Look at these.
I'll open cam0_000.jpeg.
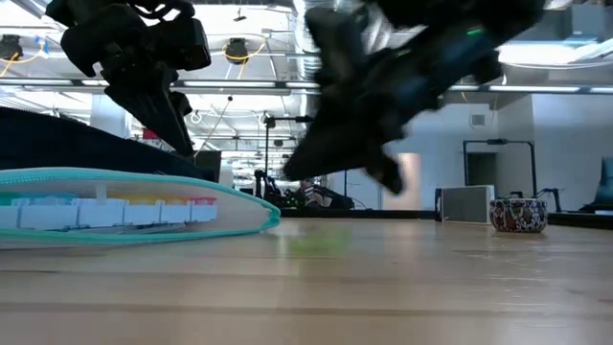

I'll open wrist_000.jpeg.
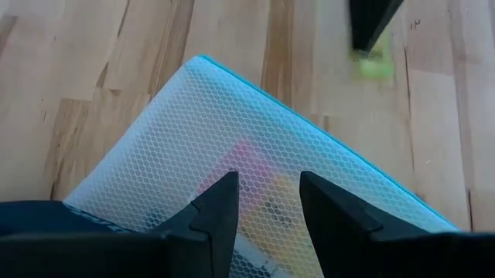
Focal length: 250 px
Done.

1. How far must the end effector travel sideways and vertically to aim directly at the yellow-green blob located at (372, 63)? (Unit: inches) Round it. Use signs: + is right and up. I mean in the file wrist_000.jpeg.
[4, 2]
